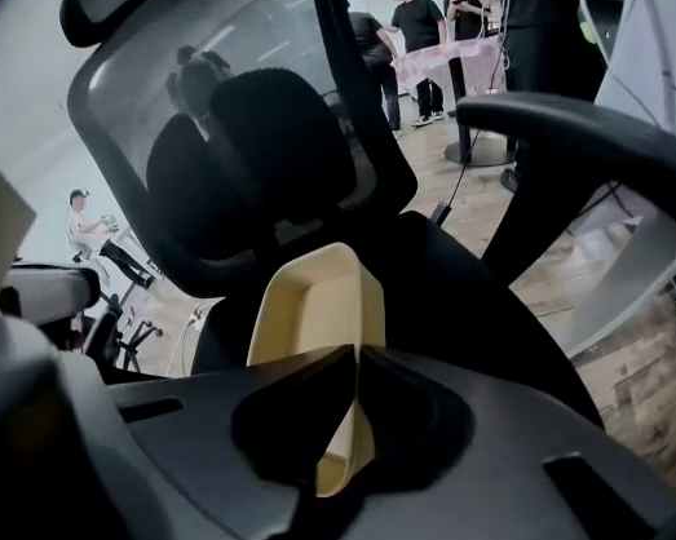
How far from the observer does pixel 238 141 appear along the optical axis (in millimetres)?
234

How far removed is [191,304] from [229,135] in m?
1.770

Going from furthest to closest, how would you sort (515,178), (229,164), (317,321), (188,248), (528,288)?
(515,178), (528,288), (188,248), (229,164), (317,321)

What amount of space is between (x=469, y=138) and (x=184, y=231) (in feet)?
5.324

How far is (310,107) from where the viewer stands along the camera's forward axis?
0.716ft

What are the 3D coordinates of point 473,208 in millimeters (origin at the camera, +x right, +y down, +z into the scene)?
(732, -328, 883)

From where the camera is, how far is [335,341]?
158 mm

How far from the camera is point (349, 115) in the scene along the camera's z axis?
22.9 centimetres

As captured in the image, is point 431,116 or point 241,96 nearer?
point 241,96

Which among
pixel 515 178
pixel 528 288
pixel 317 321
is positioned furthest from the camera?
pixel 515 178

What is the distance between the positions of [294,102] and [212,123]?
0.394ft

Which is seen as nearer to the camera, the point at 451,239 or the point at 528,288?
the point at 451,239

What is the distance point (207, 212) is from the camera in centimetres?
28.3

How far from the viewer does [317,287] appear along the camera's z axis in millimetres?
195

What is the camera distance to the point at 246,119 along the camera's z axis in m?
0.217

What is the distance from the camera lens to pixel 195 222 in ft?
0.944

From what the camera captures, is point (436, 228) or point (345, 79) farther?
point (436, 228)

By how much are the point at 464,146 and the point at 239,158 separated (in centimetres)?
148.9

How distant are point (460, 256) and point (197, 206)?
0.412 m

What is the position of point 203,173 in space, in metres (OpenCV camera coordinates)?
(-0.207, -0.141, 0.250)

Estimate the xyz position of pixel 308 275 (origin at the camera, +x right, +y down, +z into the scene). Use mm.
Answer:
(-29, 6, 191)

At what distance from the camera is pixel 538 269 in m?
0.586

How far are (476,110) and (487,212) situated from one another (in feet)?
3.273
